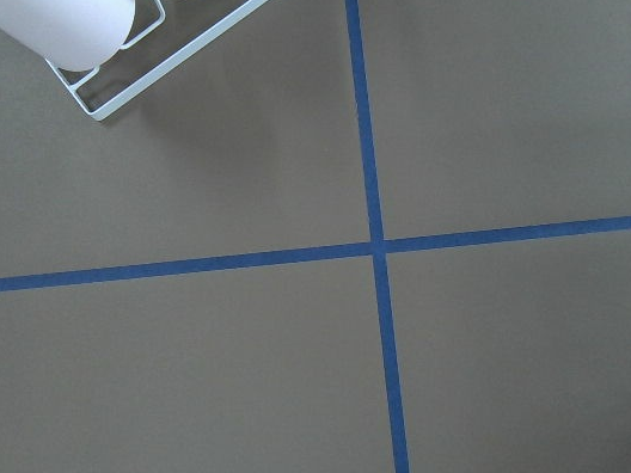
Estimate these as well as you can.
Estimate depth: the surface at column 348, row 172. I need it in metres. 0.421 metres
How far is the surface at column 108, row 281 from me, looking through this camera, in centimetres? 42.1 centimetres
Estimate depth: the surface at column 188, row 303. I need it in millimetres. 415 millimetres
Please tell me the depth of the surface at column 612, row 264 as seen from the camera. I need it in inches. 15.7 inches
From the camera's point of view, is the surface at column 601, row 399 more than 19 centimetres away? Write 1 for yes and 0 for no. 1
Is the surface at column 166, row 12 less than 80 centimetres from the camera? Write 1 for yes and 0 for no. 1
